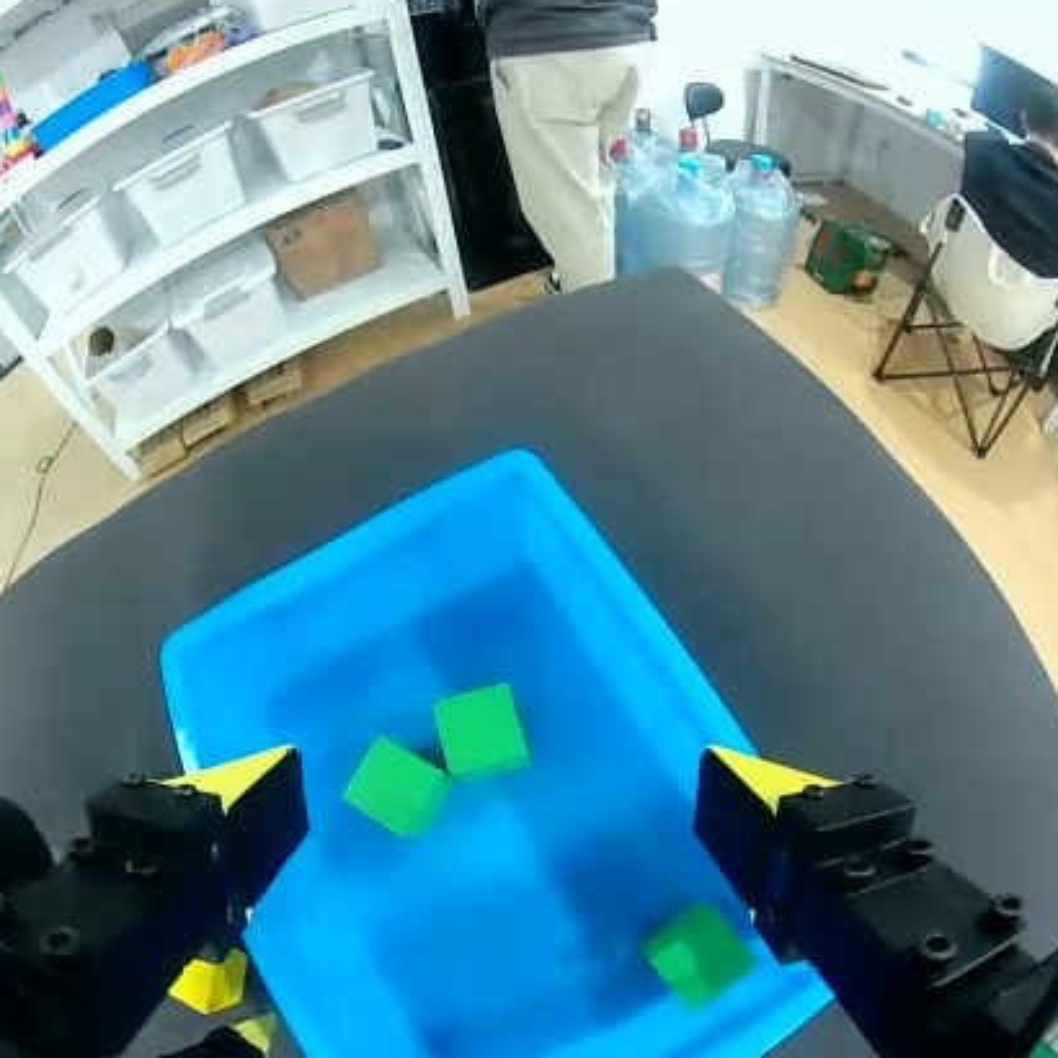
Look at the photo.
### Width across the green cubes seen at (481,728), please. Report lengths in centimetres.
3.1 centimetres

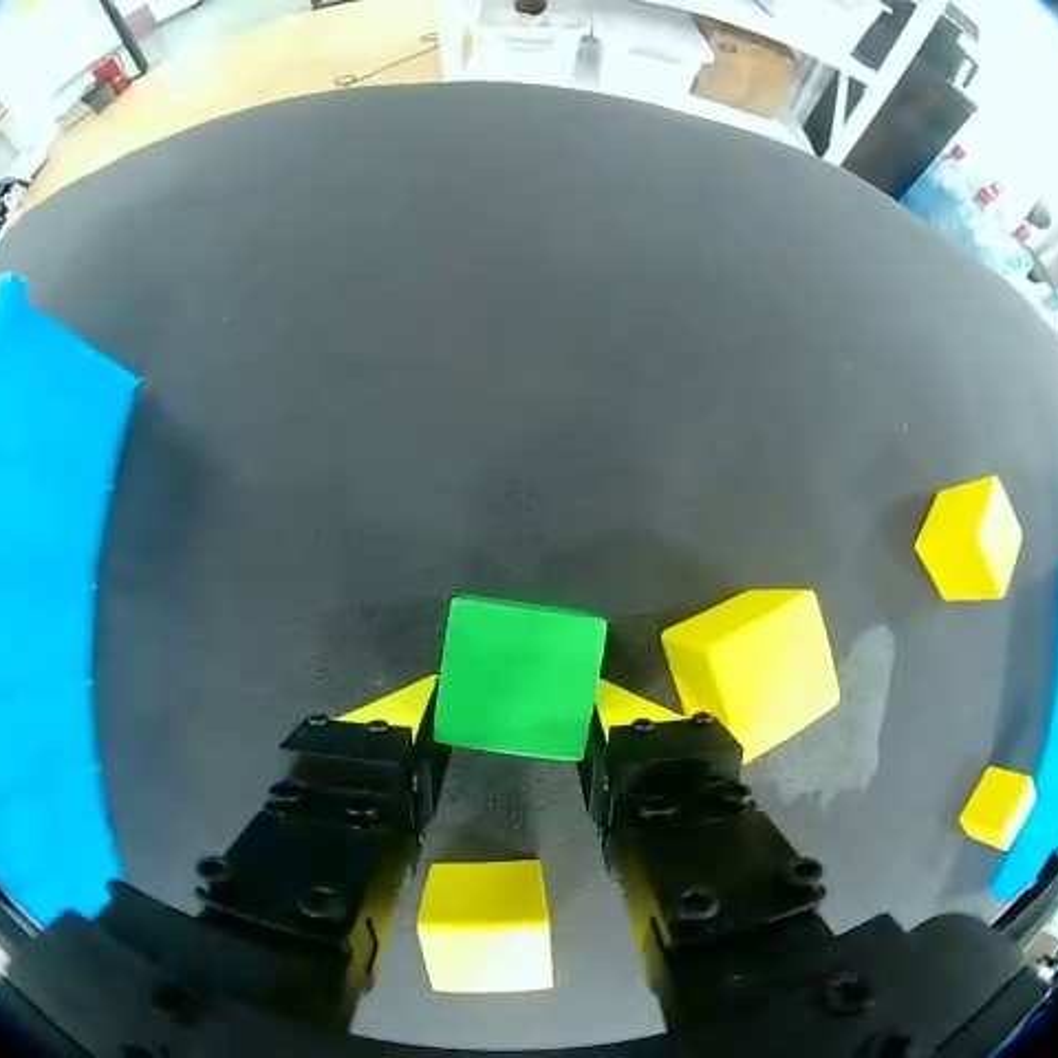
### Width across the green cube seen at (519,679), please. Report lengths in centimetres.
3.2 centimetres

